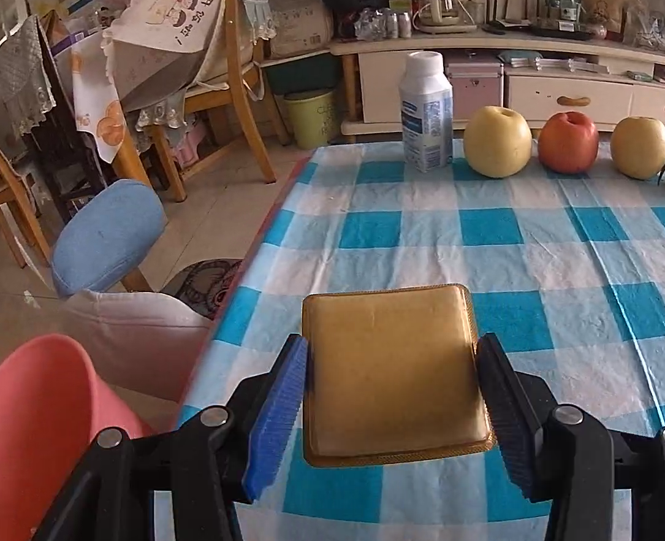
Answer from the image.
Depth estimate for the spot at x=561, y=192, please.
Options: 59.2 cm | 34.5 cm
34.5 cm
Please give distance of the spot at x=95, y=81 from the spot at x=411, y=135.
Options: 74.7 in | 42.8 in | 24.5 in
42.8 in
